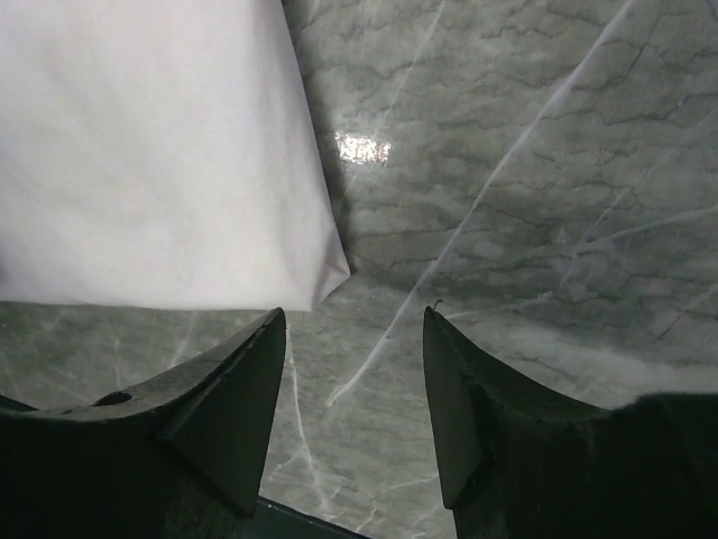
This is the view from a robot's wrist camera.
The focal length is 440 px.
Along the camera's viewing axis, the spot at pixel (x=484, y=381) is 3.4 inches out.
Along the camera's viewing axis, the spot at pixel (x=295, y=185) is 5.8 inches out.
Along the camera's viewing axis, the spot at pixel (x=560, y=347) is 6.3 inches out.
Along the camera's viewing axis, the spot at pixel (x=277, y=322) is 5.4 inches out.
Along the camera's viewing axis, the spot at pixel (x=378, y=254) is 6.5 inches out.
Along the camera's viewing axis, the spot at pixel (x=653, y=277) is 5.4 inches out.
